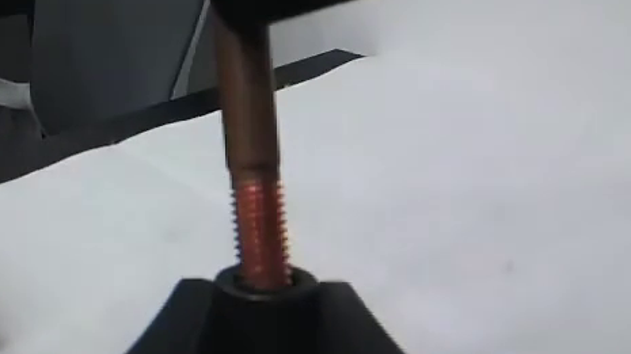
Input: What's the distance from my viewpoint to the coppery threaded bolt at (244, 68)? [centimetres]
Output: 10.3
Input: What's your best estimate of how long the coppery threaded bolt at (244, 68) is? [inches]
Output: 1.6
